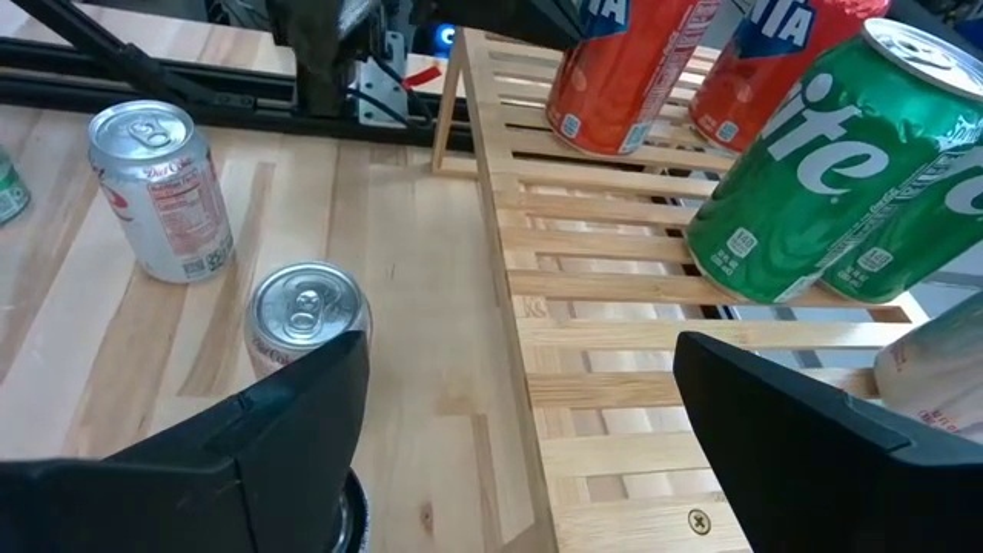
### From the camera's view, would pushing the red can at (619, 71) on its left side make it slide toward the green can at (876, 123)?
yes

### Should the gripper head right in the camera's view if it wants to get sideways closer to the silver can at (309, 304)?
no

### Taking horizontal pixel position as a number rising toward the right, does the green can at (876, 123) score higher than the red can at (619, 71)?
yes

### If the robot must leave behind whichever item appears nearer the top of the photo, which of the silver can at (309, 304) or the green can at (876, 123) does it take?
the silver can

